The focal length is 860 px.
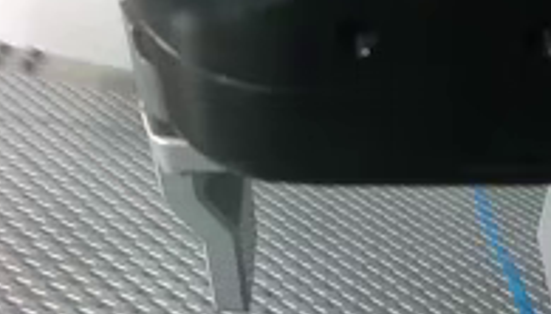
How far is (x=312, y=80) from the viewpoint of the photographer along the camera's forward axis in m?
0.08

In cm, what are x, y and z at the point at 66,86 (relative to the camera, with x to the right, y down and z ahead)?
(-18.6, -6.2, 79.8)

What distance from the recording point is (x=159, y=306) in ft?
1.72

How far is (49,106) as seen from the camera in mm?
754

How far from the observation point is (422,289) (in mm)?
594

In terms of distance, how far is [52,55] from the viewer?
857mm

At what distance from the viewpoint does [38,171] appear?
0.65 metres

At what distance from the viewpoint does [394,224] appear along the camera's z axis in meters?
0.67

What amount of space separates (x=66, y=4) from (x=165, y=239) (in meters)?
0.46

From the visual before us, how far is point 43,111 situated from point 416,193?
0.32 metres

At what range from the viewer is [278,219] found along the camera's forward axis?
649 mm

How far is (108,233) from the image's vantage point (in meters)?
0.59

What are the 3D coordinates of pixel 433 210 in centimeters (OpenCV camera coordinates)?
(13.2, 4.4, 70.9)

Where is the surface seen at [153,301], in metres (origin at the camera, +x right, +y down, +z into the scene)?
(-0.075, 0.089, 0.530)

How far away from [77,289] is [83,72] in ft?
1.16

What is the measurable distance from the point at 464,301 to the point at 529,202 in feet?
0.66
